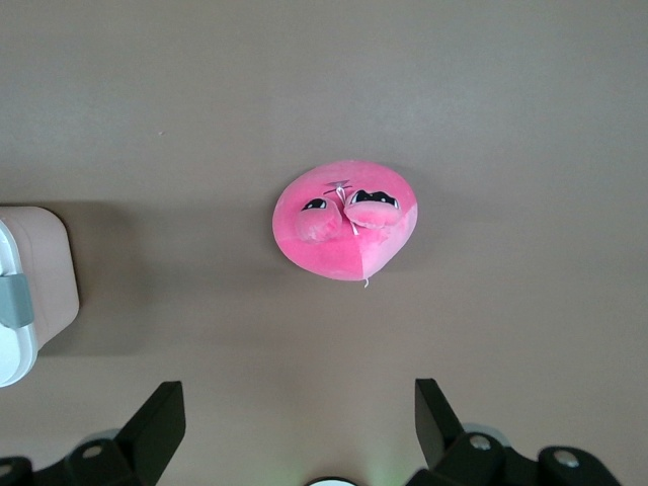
Prompt: Tell me how far into the scene the spot at pixel (x=609, y=373) sits, measured from the camera. A rough figure will do.
Response: Estimated at 631 millimetres.

Prompt: What's the spatial distance between the spot at pixel (x=49, y=30) and the spot at pixel (x=418, y=84)? A rough figure will do.
Response: The distance is about 513 millimetres.

Prompt: Please estimate how far the spot at pixel (x=609, y=373) lies from the spot at pixel (x=20, y=339). A rough figure will do.
Response: About 855 millimetres, straight-line.

Prompt: Measure the straight-line distance from the spot at pixel (x=597, y=464) to the spot at pixel (x=626, y=252). A rough figure will do.
Response: Just about 627 millimetres.

Prompt: What distance separates the spot at pixel (x=49, y=30) from the camera? A rough figure will do.
Response: Looks like 534 millimetres.

